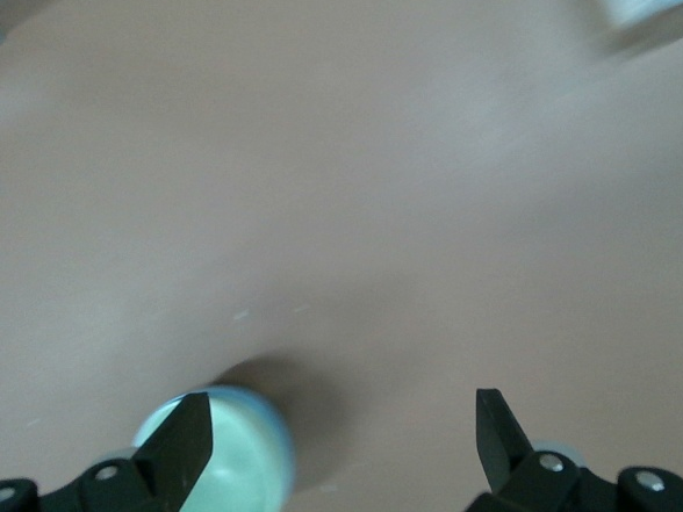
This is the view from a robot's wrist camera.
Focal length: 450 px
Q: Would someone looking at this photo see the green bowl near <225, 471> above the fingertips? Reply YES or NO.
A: NO.
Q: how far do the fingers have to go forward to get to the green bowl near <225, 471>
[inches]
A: It's 7.1 in.
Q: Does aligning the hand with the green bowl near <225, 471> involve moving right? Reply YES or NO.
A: NO.
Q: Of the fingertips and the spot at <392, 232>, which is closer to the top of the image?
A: The spot at <392, 232> is nearer the top of the image than the fingertips.
